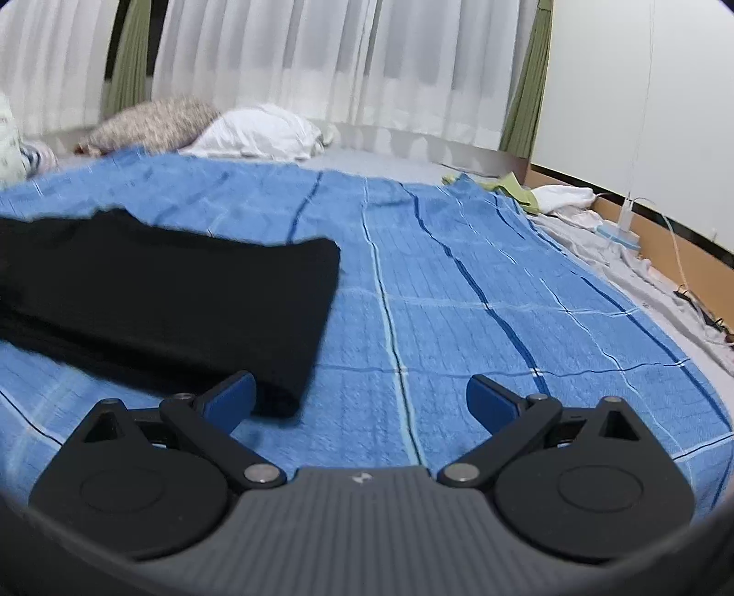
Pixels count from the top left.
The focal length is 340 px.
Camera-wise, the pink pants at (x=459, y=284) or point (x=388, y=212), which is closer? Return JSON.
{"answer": null}
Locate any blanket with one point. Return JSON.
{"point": [459, 321]}
